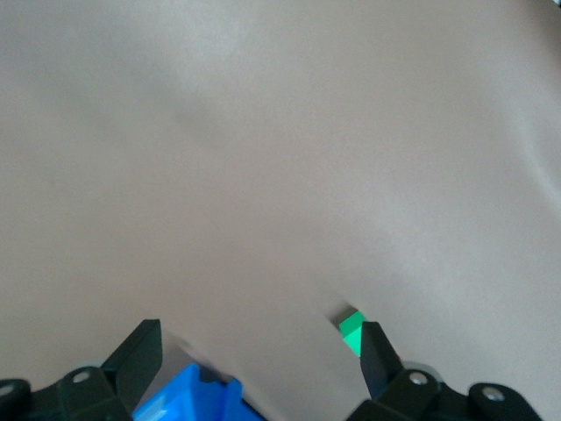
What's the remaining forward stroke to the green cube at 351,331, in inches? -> 9 inches
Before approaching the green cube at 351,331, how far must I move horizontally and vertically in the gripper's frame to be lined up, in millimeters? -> right: 91 millimeters / down: 99 millimeters
